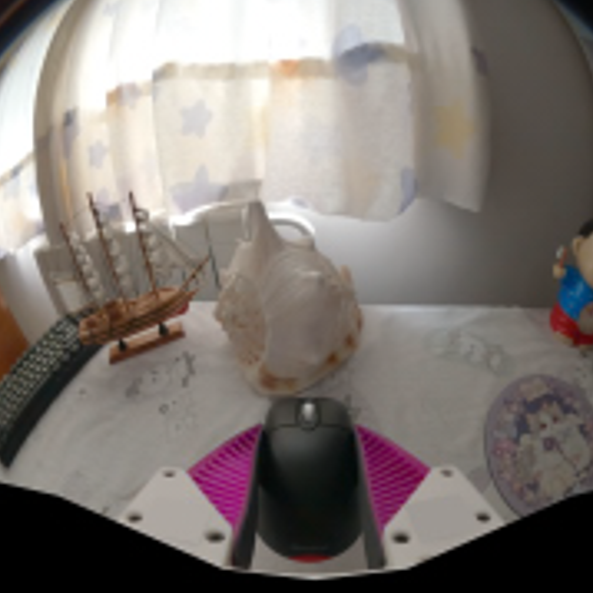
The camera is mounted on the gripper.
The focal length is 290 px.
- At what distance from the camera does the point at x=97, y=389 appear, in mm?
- 321 mm
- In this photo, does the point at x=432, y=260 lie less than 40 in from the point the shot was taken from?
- Yes
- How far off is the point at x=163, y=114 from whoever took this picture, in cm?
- 44.4 cm
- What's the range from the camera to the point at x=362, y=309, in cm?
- 44.5 cm
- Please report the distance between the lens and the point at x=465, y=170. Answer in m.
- 0.447 m
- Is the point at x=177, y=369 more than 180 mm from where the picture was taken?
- Yes
